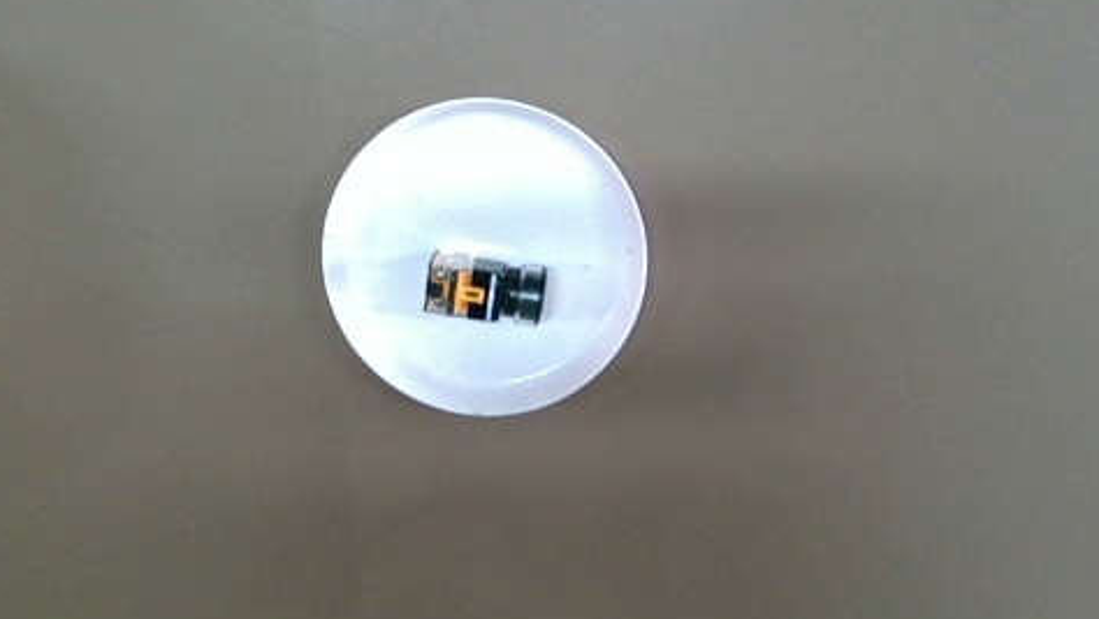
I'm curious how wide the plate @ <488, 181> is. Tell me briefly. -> Close to 7.3 inches.
